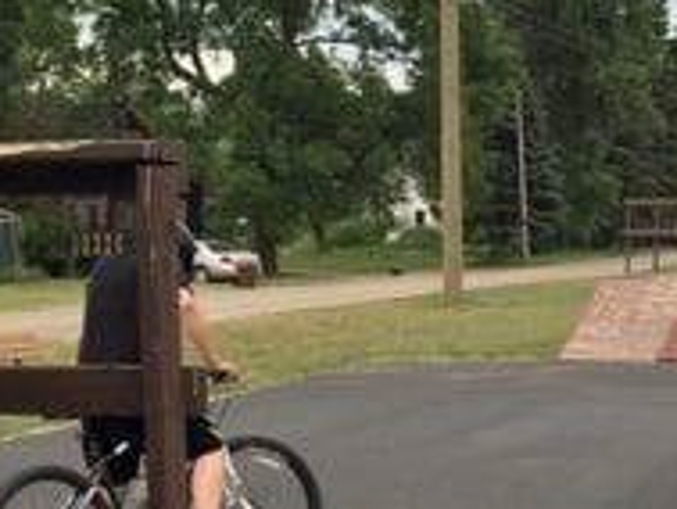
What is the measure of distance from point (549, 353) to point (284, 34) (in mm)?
34607

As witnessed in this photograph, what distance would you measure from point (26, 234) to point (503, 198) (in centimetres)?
2119

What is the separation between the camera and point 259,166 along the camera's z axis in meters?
56.7

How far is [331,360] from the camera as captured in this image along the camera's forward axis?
901 inches

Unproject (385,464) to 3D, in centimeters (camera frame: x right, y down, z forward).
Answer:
(29, 131, 1345)

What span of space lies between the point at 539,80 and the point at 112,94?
25.2 m

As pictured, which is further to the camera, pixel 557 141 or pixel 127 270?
pixel 557 141

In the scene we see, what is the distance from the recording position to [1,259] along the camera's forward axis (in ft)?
183

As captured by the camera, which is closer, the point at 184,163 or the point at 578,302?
the point at 184,163

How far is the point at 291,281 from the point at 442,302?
782 inches

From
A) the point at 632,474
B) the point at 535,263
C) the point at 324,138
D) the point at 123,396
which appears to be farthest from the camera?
the point at 535,263

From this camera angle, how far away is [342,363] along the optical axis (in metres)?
22.4

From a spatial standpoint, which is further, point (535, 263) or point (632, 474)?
point (535, 263)

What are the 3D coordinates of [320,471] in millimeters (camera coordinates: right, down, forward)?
(-109, 1321, 13164)

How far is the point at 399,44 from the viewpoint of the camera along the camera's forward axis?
192 feet

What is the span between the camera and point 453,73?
34169mm

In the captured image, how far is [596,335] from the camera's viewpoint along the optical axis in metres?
24.6

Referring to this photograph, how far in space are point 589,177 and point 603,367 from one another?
5710 centimetres

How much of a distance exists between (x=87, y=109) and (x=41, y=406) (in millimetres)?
53860

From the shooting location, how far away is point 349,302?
3865cm

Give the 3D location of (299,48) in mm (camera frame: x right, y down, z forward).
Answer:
(-1028, -5452, 57792)

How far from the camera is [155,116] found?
56075 millimetres

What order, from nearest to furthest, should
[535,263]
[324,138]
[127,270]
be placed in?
[127,270] → [324,138] → [535,263]
